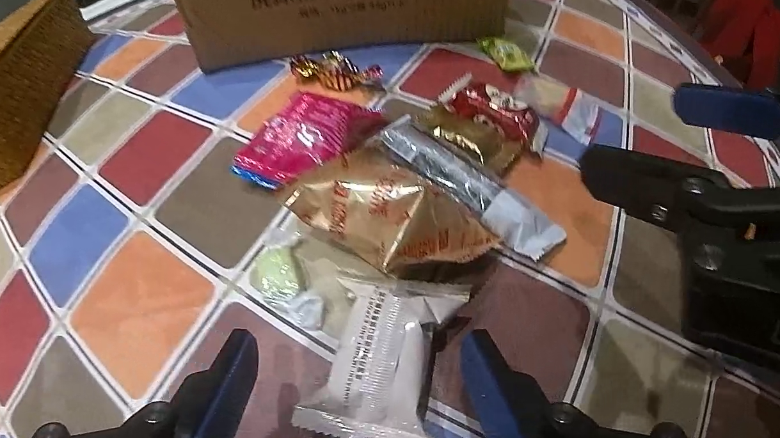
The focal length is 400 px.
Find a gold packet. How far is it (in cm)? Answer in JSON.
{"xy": [375, 208], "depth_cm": 14.5}
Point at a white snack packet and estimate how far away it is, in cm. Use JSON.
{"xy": [368, 402], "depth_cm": 12.2}
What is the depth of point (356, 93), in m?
0.24
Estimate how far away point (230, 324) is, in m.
0.16
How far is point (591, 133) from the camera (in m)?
0.21
